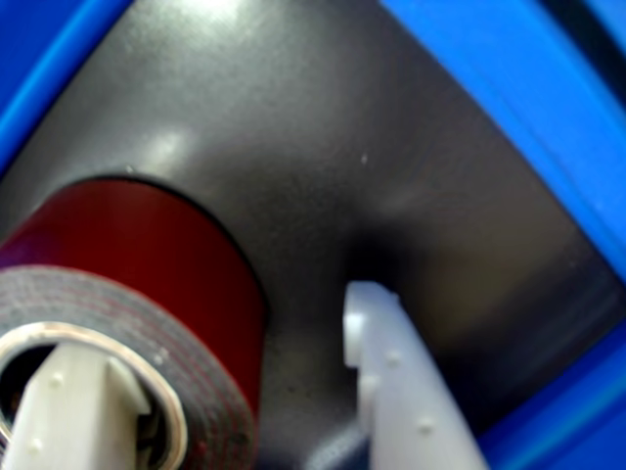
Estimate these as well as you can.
Query: What's the depth to the point at [319, 168]? (Unit: centimetres) Use a full sentence.
Result: In camera coordinates, the point at [319, 168] has a depth of 10.2 centimetres.
Query: Camera-to-point at [216, 58] range? (Unit: centimetres) Use a full sentence.
Result: The camera is separated from the point at [216, 58] by 9.3 centimetres.
Query: Work out how far the point at [382, 85] is from the camera's viewpoint. (Unit: centimetres) Use a full sentence.
Result: The point at [382, 85] lies at roughly 9.4 centimetres from the camera.
Query: How far is the point at [338, 94] from me, looking through this camera? (Unit: centimetres) Use a full sentence.
Result: The distance from the camera to the point at [338, 94] is 9.5 centimetres.
